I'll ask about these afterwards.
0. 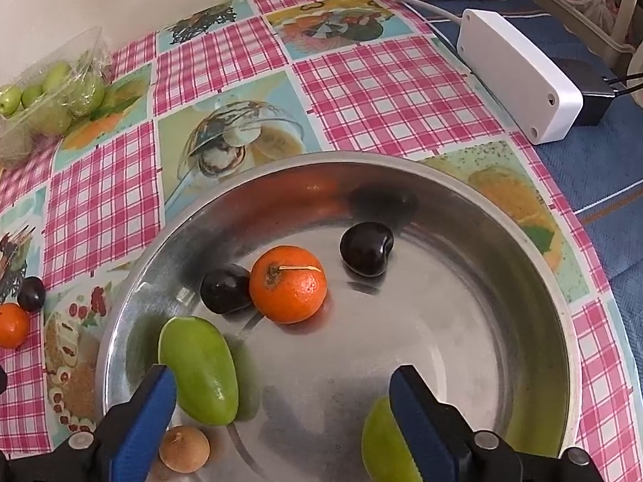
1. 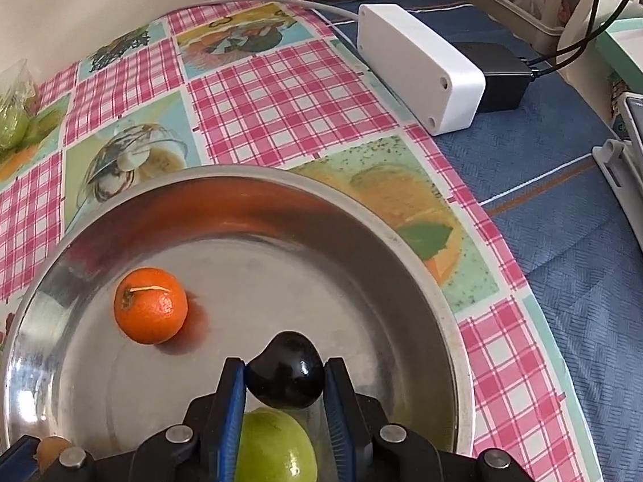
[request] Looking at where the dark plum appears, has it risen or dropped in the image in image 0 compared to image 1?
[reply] risen
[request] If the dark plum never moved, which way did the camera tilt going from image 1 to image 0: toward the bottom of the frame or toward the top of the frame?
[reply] toward the bottom of the frame
